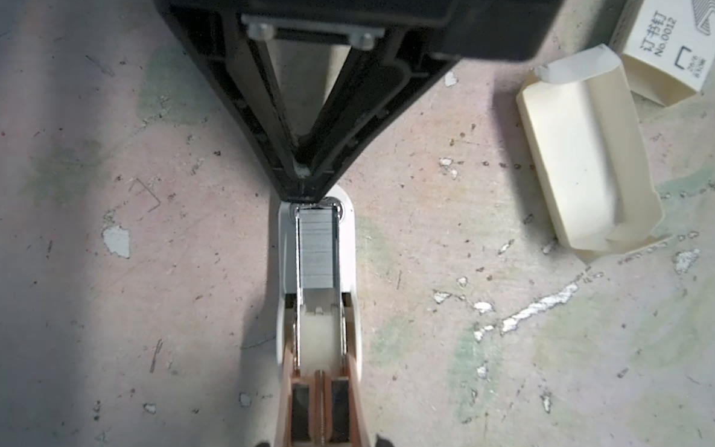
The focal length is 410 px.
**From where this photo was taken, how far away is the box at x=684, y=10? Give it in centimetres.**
14.6

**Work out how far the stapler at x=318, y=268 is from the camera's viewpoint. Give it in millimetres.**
144

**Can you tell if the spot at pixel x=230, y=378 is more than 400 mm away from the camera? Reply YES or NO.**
NO.

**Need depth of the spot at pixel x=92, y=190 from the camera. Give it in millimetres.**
143

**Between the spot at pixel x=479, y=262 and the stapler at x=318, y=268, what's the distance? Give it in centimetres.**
6.1

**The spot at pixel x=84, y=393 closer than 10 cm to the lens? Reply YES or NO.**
NO.

